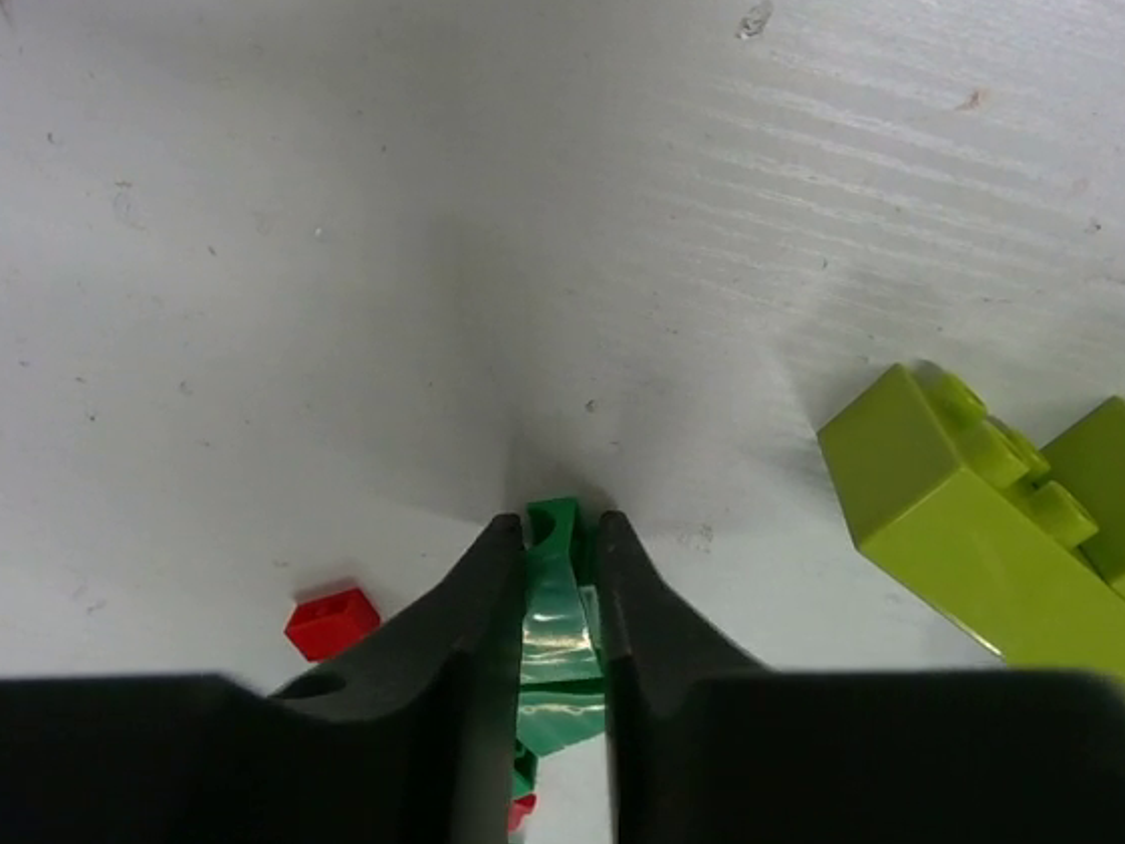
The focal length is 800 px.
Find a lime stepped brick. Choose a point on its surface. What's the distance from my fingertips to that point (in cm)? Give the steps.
Where the fingertips would meet: pixel (564, 530), depth ~ 14.9 cm
Lime stepped brick: pixel (957, 511), depth ~ 10.8 cm
Forward = object depth - fingertip depth = 10.8 - 14.9 = -4.1 cm
Right of the fingertips ~ 5.5 cm
Down from the fingertips ~ -0.8 cm
Straight-line distance = sqrt(forward**2 + right**2 + down**2) = sqrt((-4.1)**2 + 5.5**2 + (-0.8)**2) = 6.9 cm
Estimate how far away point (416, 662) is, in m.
0.080
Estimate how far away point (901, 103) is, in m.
0.111
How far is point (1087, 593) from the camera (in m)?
0.114
